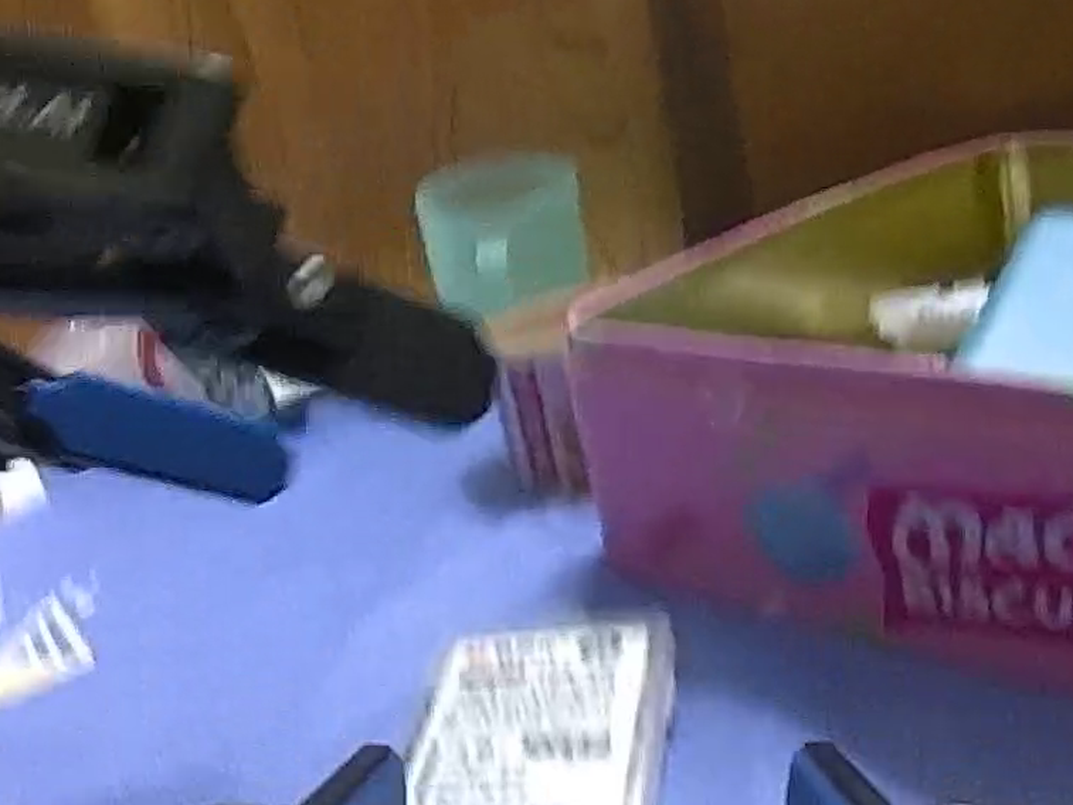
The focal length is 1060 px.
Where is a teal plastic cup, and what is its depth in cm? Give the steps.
Location: (503, 230)
Opposite edges: (425, 250), (581, 215)
Apparent size = sqrt((581 - 425)**2 + (250 - 215)**2) = 160 px
Physical size ~ 7.6 cm
Depth = focal length * physical size / apparent size = 1060 * 7.6 / 160 = 50.4 cm
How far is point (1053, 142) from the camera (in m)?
0.43
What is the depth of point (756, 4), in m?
0.48
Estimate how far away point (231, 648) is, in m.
0.30
